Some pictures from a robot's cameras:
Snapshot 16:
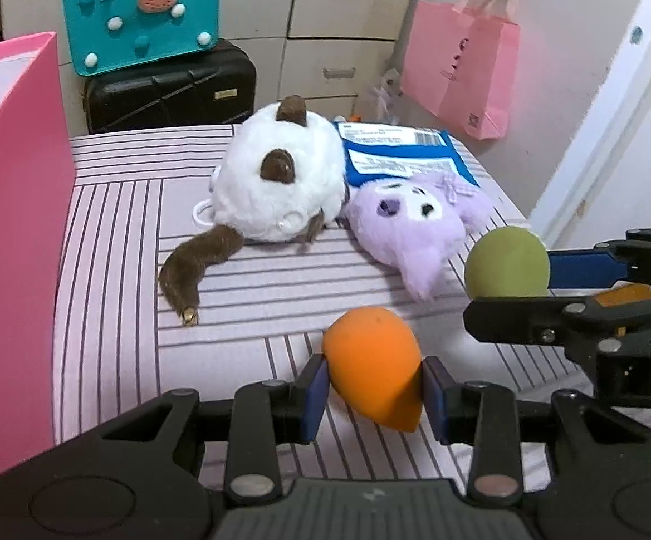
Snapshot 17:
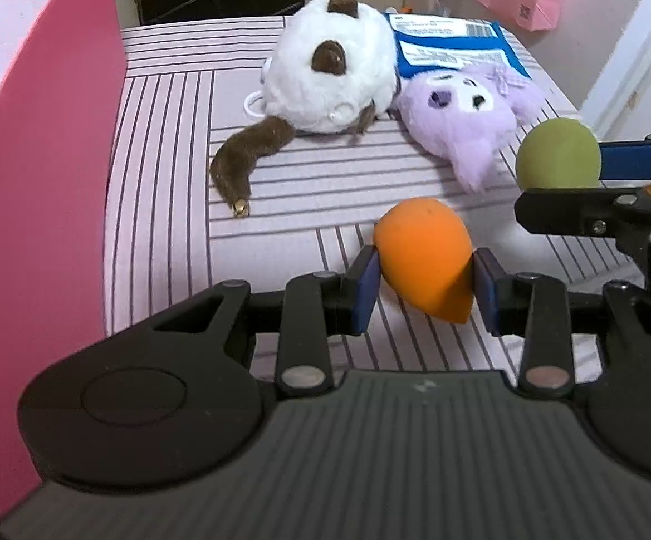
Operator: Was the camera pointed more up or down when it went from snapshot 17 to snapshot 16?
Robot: up
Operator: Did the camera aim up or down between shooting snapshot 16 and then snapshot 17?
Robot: down
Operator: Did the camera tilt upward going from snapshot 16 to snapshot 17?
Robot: no
